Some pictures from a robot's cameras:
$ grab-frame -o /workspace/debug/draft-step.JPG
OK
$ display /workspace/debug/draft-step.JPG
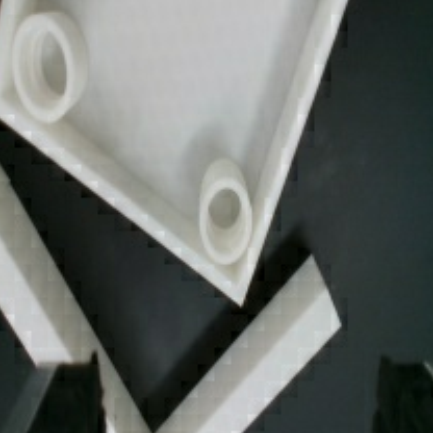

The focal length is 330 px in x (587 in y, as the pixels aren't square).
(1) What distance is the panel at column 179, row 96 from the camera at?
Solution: 214 mm or so.
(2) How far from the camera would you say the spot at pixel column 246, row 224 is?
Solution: I'd estimate 206 mm.
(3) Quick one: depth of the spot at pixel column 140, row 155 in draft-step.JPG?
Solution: That's 221 mm.
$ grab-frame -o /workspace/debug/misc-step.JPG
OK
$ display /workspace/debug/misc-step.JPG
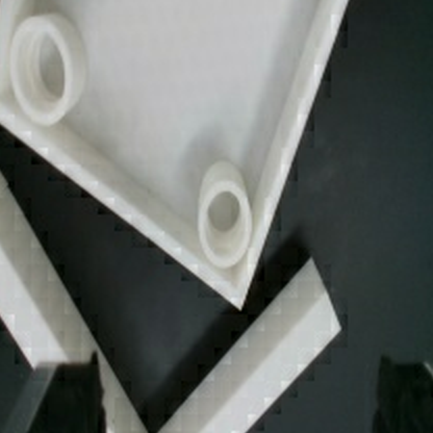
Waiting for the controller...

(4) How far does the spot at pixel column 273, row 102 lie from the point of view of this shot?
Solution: The spot at pixel column 273, row 102 sits about 217 mm away.
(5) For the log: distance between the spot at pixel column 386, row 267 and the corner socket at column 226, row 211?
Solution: That's roughly 127 mm.
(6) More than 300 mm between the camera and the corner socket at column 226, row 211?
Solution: no
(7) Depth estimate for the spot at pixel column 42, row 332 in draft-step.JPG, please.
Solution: Around 213 mm.
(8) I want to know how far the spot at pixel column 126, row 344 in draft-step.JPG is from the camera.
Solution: Depth: 251 mm.
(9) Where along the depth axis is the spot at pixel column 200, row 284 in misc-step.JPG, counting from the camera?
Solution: The depth is 242 mm.
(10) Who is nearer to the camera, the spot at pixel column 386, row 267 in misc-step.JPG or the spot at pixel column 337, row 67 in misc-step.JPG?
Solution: The spot at pixel column 337, row 67 in misc-step.JPG is the nearer one.
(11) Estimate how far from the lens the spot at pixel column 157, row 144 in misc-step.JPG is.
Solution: About 218 mm from the camera.
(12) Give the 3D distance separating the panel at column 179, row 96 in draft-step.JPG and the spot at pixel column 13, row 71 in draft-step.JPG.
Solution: Approximately 95 mm.
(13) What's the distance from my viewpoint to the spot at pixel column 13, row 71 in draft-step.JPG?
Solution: That's 186 mm.
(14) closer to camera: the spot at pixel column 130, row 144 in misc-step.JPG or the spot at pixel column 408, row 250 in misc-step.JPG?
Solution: It looks like the spot at pixel column 130, row 144 in misc-step.JPG is nearer.
